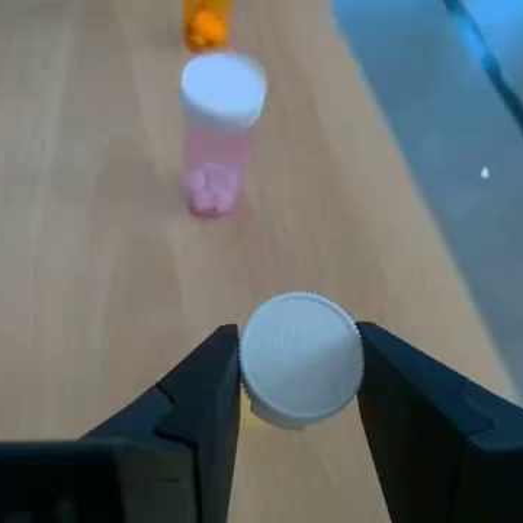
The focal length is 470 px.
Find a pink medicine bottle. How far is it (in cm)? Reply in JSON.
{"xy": [224, 82], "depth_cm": 14.4}
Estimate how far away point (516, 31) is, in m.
1.975
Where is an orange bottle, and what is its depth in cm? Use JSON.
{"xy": [198, 22], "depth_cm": 22.2}
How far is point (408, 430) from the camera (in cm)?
7.4
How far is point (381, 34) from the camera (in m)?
1.827
